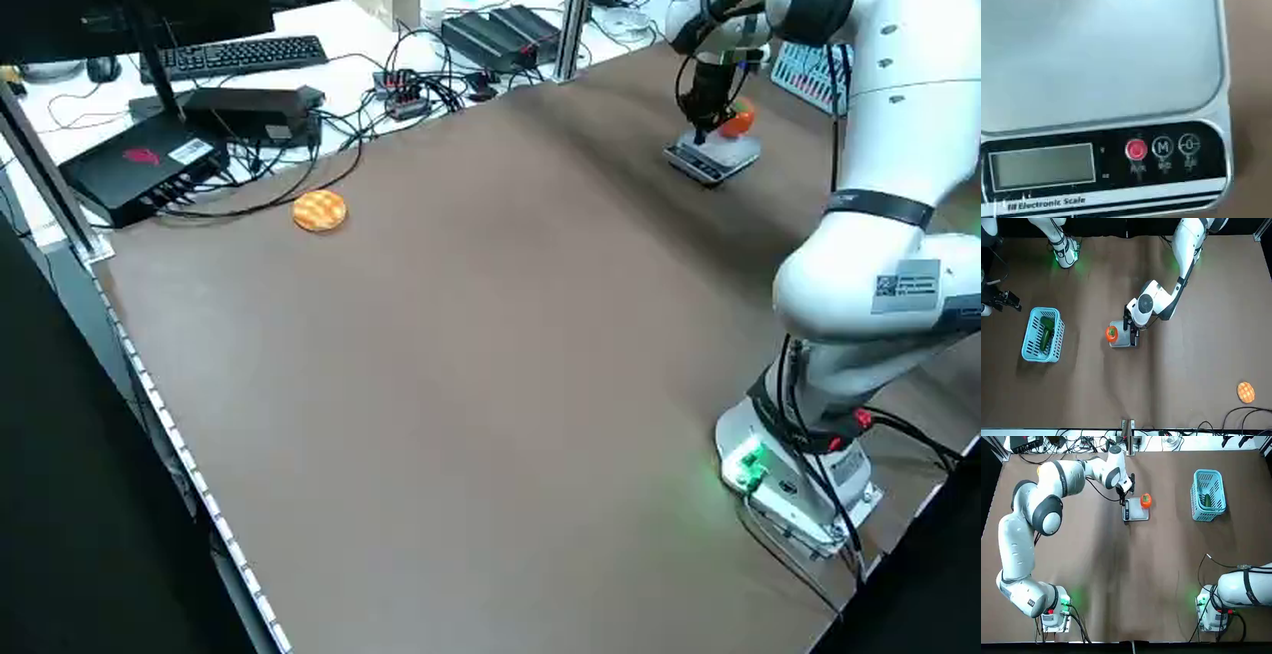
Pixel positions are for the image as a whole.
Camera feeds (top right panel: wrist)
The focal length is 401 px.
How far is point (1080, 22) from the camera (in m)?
0.196
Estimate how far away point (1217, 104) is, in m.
0.203
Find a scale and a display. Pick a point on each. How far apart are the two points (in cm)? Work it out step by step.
Scale: at (1075, 67), depth ≈ 19.7 cm
Display: at (1042, 168), depth ≈ 21.3 cm
Gap across the image ≈ 5.6 cm
Depth gap = 21.3 - 19.7 = 1.6 cm
Straight-line distance = sqrt(gap across the image^2 + depth gap^2) = sqrt(5.6^2 + 1.6^2) = 5.8 cm
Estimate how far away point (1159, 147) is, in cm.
21.7
